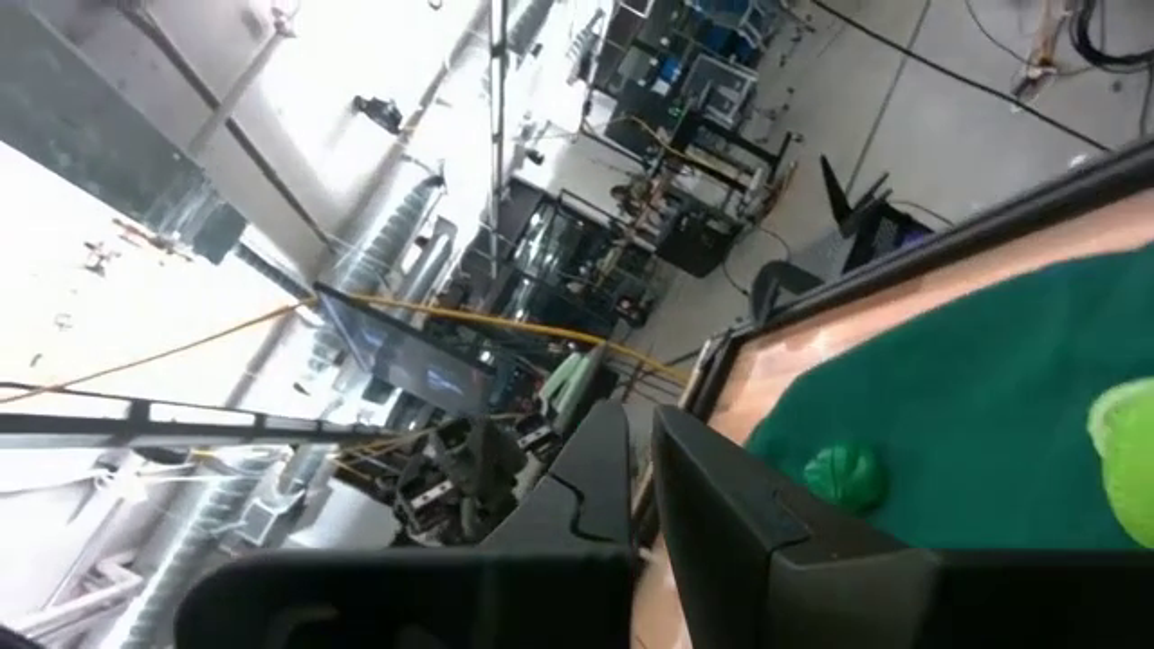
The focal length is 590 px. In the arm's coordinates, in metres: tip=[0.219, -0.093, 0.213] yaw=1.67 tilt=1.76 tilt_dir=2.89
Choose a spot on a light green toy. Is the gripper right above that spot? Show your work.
Light green toy: at (1120, 426)
Where the gripper would land: below the picture
Gap right in the picture ≈ 0.083 m
Gap up in the picture ≈ 0.109 m
Picture right, in the arm's axes = (cos(yaw), sin(yaw)) = (cos(1.67), sin(1.67)) = (-0.099, 0.995)
Picture up, in the arm's axes = (-sin(yaw), cos(yaw)) = (-0.995, -0.099)
Move = gap right * picture right + gap up * picture up = 0.083 * (-0.099, 0.995) + 0.109 * (-0.995, -0.099) = (-0.117, 0.072) m
Target = tip + move = (0.219, -0.093) + (-0.117, 0.072) = (0.102, -0.021) m
Distance to move = sqrt((-0.117)^2 + 0.072^2) = 0.137 m
Lined up (within 0.02 m)? 0.137 >= 0.02, so no
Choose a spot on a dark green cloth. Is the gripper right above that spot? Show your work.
Dark green cloth: at (963, 393)
Where the gripper would land: below the picture
Gap right in the picture ≈ 0.100 m
Gap up in the picture ≈ 0.242 m
Picture right, in the arm's axes = (cos(yaw), sin(yaw)) = (cos(1.67), sin(1.67)) = (-0.099, 0.995)
Picture up, in the arm's axes = (-sin(yaw), cos(yaw)) = (-0.995, -0.099)
Move = gap right * picture right + gap up * picture up = 0.100 * (-0.099, 0.995) + 0.242 * (-0.995, -0.099) = (-0.251, 0.076) m
Target = tip + move = (0.219, -0.093) + (-0.251, 0.076) = (-0.032, -0.017) m
Distance to move = sqrt((-0.251)^2 + 0.076^2) = 0.262 m
Lined up (within 0.02 m)? 0.262 >= 0.02, so no
